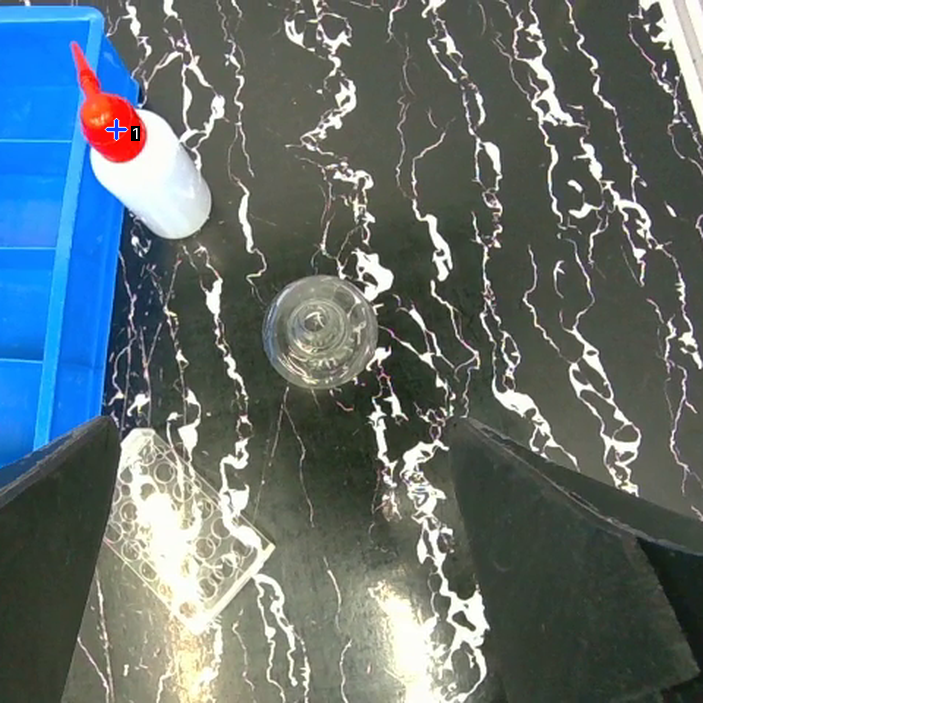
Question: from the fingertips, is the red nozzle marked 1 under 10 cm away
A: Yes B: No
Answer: B

